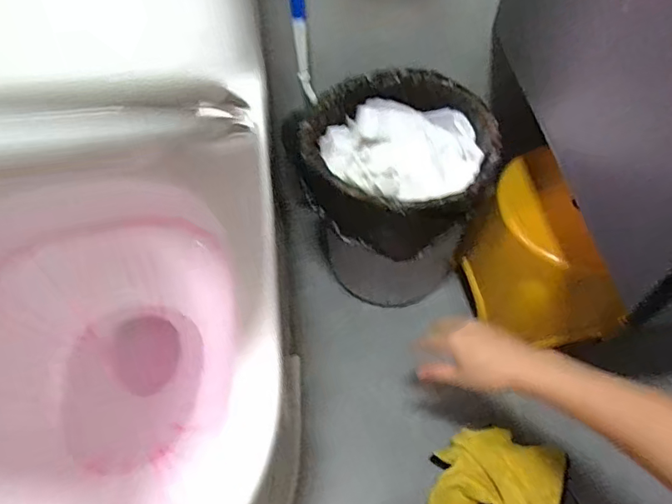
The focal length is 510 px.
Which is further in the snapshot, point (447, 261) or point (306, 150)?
point (447, 261)

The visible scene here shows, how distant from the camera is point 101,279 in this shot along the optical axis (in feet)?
2.010

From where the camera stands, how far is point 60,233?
592 mm

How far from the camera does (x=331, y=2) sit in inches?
27.81

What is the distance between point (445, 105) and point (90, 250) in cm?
51.6

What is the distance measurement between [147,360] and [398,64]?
0.542m

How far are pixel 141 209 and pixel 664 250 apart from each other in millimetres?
561

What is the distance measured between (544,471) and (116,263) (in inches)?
24.02

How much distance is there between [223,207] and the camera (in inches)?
18.68

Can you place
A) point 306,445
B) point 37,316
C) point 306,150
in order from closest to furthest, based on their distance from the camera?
point 37,316 < point 306,150 < point 306,445

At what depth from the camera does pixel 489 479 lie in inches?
25.22

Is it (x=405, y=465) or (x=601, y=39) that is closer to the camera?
(x=601, y=39)

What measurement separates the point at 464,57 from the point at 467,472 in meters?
0.597

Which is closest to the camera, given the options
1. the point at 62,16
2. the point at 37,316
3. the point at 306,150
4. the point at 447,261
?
the point at 62,16

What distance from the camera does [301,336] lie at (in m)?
0.826

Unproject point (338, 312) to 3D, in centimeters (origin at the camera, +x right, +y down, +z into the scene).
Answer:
(0.5, 10.3, 83.8)

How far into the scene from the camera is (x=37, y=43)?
1.588 feet

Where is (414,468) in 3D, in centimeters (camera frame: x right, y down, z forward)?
(11.4, 31.6, 71.6)

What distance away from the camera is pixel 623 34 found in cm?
46.6

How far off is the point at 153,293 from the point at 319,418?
31.0 centimetres

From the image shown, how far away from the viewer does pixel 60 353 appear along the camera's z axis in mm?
568

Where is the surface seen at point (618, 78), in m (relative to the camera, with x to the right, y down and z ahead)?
(0.262, -0.159, 0.479)

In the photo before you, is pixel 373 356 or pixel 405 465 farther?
pixel 373 356
